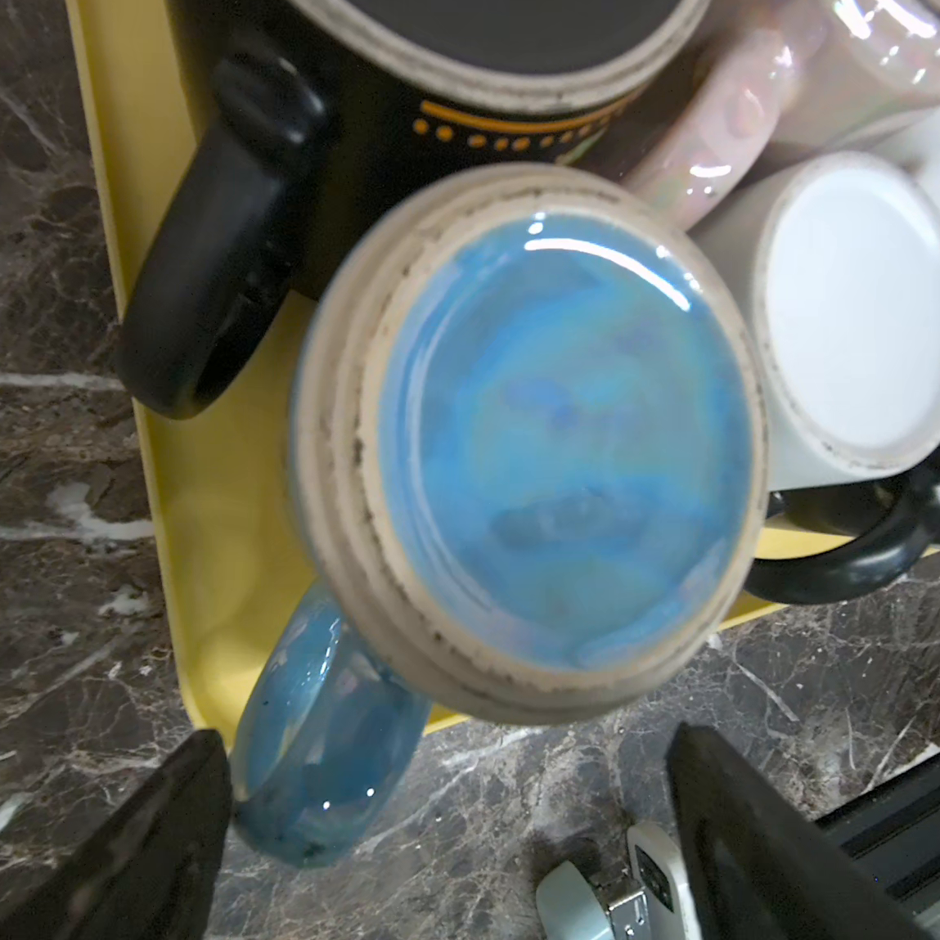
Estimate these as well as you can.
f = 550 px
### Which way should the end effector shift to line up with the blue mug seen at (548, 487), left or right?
right

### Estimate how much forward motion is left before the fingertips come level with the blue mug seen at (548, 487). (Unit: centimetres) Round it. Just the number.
1

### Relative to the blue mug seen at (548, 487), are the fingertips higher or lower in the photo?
lower

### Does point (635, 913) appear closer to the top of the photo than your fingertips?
no

